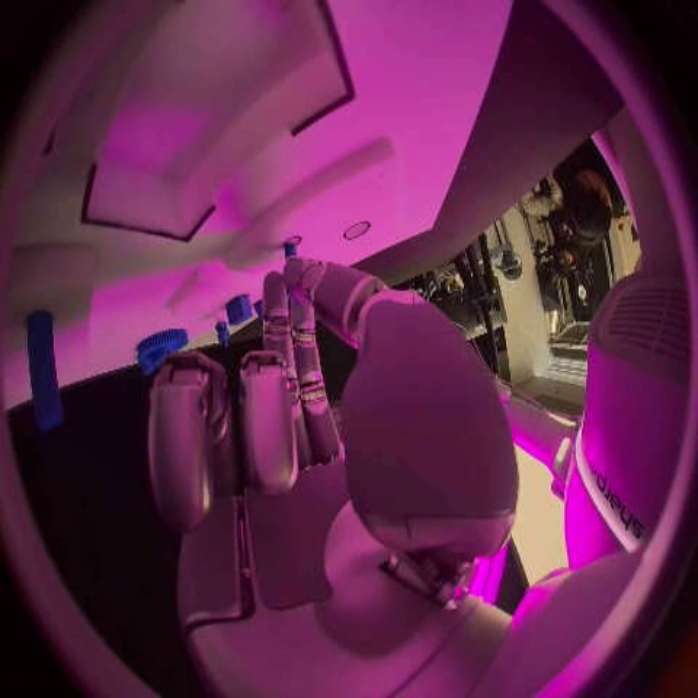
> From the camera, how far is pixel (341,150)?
6.7 centimeters
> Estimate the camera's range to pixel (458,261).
52.9 centimeters
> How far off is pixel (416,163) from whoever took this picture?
8.8 centimeters
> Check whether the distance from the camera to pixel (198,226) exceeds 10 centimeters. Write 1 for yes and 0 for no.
0
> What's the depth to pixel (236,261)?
11.2 centimeters
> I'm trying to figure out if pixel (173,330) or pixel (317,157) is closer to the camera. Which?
Pixel (317,157)
